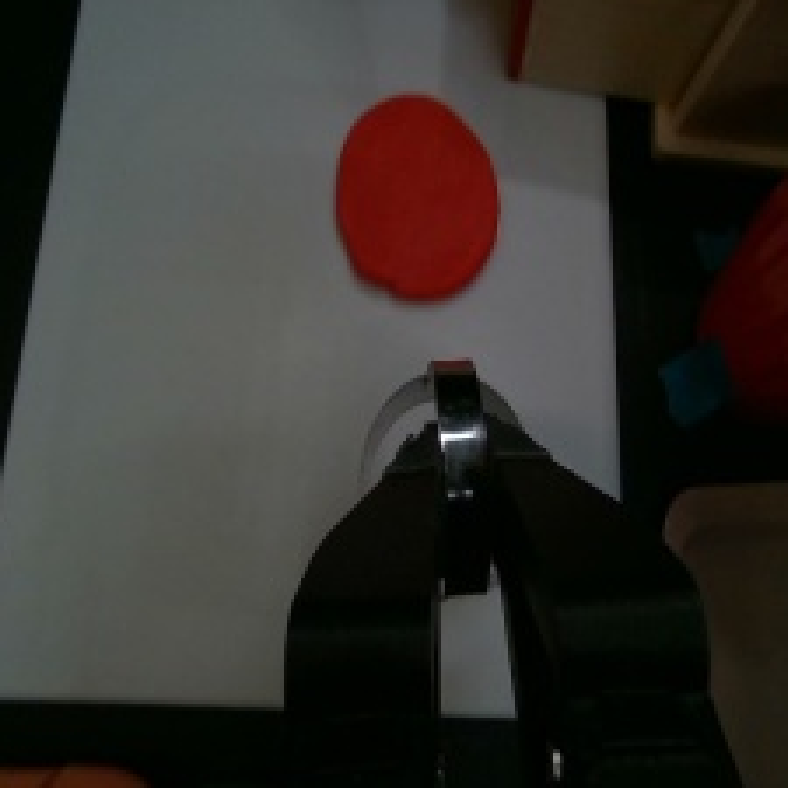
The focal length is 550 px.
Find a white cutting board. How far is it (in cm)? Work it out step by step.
Location: (204, 372)
Endpoints: (29, 320), (611, 320)
Size in pixels = 611 - 29 = 582 px
Actual size: about 27.6 cm
Depth = focal length * actual size / size in pixels = 550 * 27.6 / 582 = 26.1 cm
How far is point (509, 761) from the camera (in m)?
0.23
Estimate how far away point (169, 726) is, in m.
0.22
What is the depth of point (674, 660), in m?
0.07
